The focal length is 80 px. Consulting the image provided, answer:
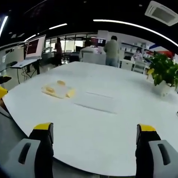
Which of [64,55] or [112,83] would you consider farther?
[64,55]

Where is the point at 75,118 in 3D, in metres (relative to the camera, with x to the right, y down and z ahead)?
(-0.049, 0.103, 0.259)

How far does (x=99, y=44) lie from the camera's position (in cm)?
315.1

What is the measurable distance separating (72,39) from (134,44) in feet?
16.072

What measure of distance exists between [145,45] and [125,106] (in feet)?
22.292

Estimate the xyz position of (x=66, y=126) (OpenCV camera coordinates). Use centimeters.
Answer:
(-7.5, 12.0, 22.6)

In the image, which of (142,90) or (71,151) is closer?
(71,151)

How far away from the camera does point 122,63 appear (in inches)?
108.99

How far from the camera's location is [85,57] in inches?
61.25

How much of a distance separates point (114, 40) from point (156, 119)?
2.702m

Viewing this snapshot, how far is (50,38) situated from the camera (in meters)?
5.024

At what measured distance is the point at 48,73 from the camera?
0.662 meters

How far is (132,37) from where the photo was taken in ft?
14.410

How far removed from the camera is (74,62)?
1200mm

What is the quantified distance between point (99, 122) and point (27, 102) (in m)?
0.347

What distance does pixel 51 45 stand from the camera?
5.199m

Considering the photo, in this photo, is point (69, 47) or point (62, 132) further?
point (69, 47)
